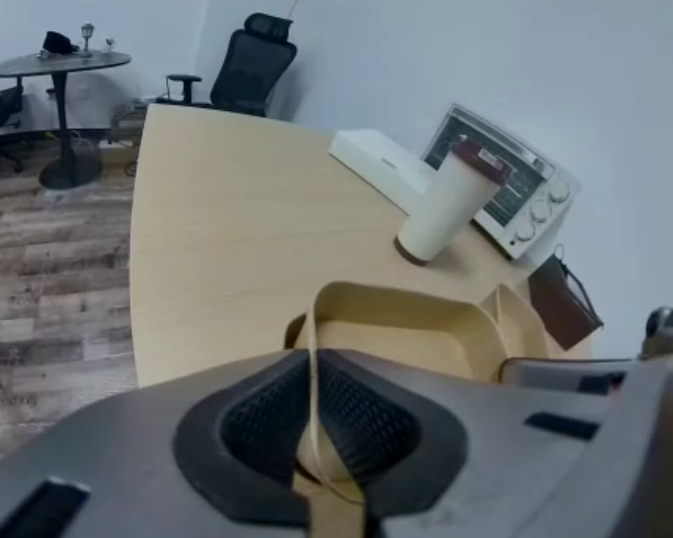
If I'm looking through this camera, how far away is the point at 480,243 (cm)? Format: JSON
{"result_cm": 56.5}

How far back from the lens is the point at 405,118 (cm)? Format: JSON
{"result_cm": 95.7}

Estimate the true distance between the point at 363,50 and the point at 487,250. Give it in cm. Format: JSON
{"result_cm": 127.0}

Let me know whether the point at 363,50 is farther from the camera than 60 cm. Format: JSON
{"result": true}

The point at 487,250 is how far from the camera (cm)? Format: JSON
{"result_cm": 55.9}

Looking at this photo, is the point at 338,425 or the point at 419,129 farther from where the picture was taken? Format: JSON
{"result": "point at 419,129"}

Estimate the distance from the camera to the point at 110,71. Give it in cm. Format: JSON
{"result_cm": 81.9}

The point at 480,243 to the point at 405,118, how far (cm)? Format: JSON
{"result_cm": 74.9}

